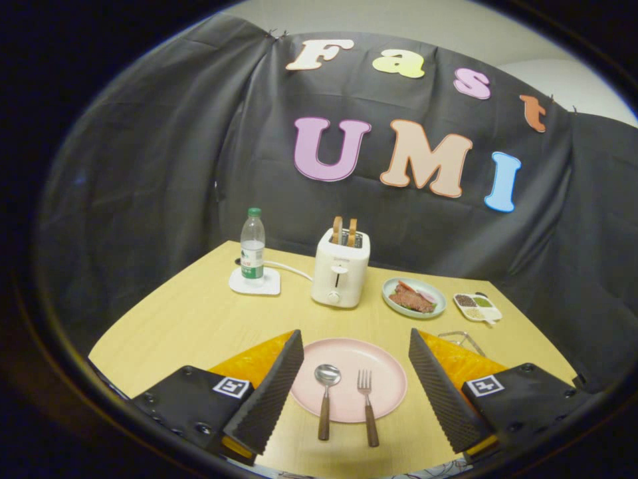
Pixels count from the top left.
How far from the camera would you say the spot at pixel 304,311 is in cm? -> About 47.8 cm.
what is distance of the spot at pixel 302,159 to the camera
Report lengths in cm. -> About 82.3 cm.
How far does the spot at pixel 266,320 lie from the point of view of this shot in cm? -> About 43.1 cm.
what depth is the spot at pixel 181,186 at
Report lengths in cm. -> About 77.3 cm.
